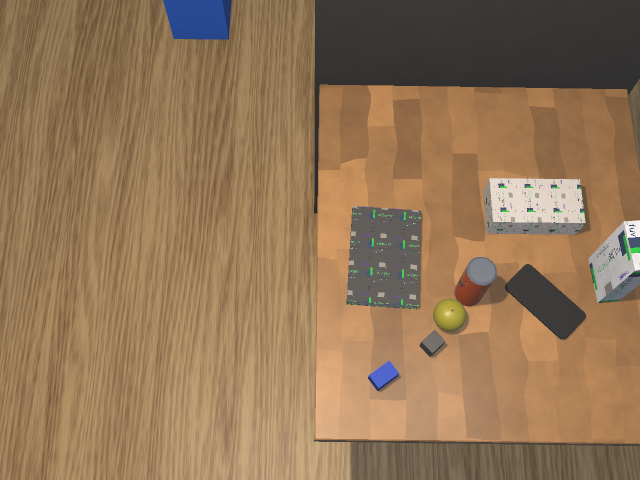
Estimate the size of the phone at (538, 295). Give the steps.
Actual span ≈ 14.8 cm
Endpoints: (515, 275), (575, 328)
Span in pixels = √((575 − 515)² + (328 − 275)²) = 80 px
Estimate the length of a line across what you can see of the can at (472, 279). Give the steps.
Actual span ≈ 5.1 cm
Endpoints: (463, 273), (487, 289)
Span in pixels = √((487 − 463)² + (289 − 273)²) = 29 px
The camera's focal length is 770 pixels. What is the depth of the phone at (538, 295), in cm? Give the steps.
Distance from the camera = focal length × actual span ÷ span in pixels = 770 × 14.8 ÷ 80 = 142.4 cm
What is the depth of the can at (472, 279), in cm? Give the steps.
Distance from the camera = focal length × actual span ÷ span in pixels = 770 × 5.1 ÷ 29 = 135.4 cm
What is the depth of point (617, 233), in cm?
135.7
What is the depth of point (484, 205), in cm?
153.9
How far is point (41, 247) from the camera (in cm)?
222.9
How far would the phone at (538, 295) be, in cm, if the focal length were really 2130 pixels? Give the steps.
Distance from the camera = focal length × actual span ÷ span in pixels = 2130 × 14.8 ÷ 80 = 394.1 cm
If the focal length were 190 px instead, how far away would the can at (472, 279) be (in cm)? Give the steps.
Distance from the camera = focal length × actual span ÷ span in pixels = 190 × 5.1 ÷ 29 = 33.4 cm
